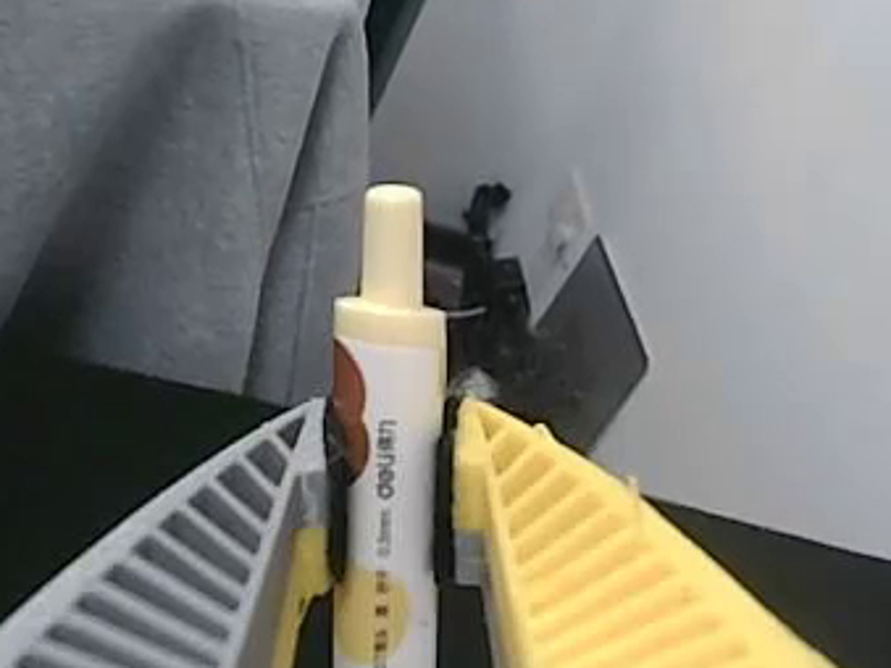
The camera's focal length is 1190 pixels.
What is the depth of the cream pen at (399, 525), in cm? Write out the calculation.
True size: about 1.0 cm
Endpoints: (349, 525), (436, 526)
Size in pixels = sqrt((436 - 349)^2 + (526 - 525)^2) = 87 px
Distance from the camera = focal length * true size / size in pixels = 1190 * 1.0 / 87 = 13.7 cm
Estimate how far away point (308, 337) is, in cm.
69.0
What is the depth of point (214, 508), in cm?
11.1
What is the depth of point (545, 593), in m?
0.102
